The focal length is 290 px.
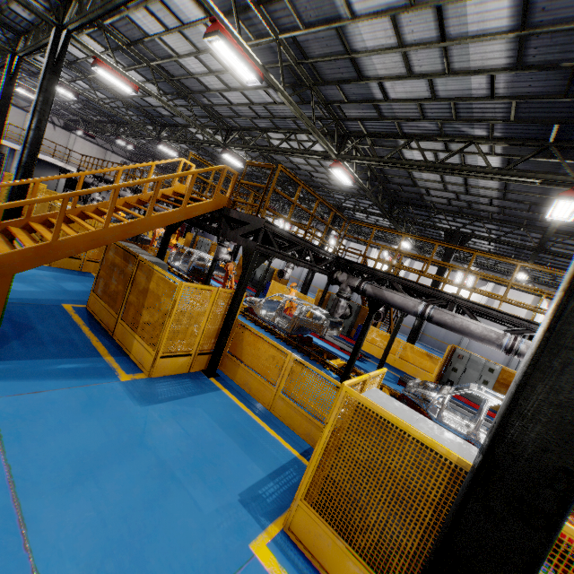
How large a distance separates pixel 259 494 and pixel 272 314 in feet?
34.6

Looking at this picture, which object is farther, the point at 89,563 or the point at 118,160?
the point at 118,160

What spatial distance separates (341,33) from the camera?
280 inches

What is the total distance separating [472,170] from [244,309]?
1062cm

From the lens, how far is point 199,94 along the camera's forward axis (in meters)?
13.6

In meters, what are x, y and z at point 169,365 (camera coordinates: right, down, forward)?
(-2.71, 1.81, 6.60)

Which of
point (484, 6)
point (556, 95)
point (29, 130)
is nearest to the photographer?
point (484, 6)

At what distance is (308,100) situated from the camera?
35.0 feet

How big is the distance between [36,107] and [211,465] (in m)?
13.1

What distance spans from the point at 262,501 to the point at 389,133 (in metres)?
11.8

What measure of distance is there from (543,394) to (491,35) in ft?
24.4

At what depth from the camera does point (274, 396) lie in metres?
6.78

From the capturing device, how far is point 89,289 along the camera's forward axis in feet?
33.1

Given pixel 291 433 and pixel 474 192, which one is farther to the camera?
pixel 474 192

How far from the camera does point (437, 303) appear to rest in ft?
26.9

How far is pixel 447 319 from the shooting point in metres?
7.51

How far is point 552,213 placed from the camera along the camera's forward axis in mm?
8906

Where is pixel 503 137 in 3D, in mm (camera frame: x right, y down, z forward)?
(6521, -4496, 8641)

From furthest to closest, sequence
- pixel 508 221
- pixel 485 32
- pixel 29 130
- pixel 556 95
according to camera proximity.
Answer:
pixel 508 221
pixel 29 130
pixel 556 95
pixel 485 32

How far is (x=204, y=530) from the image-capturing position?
11.8 ft

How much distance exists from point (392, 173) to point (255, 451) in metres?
13.7

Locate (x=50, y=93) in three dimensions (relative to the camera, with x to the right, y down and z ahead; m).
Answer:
(-8.44, -6.90, 10.25)

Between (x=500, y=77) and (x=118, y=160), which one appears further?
(x=118, y=160)
